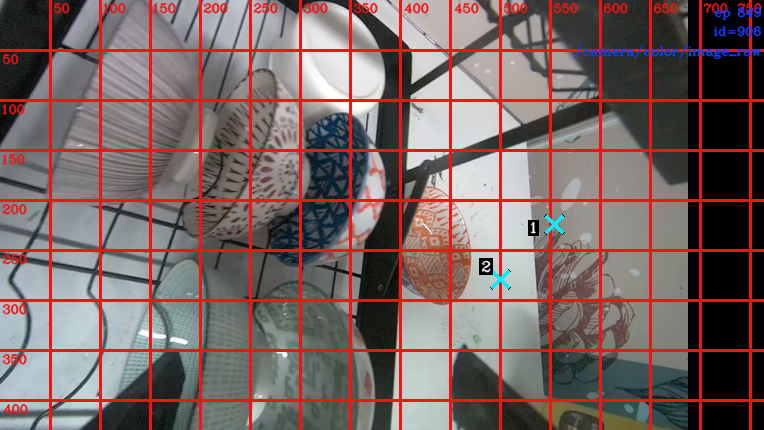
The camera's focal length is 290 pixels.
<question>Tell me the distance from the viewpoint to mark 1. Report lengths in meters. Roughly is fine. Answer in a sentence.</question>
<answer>It's roughly 0.64 m from the lens.</answer>
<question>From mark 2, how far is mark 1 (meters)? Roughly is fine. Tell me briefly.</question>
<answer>About 0.24 m.</answer>
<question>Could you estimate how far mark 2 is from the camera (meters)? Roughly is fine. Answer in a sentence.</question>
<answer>I'd estimate 0.49 m.</answer>
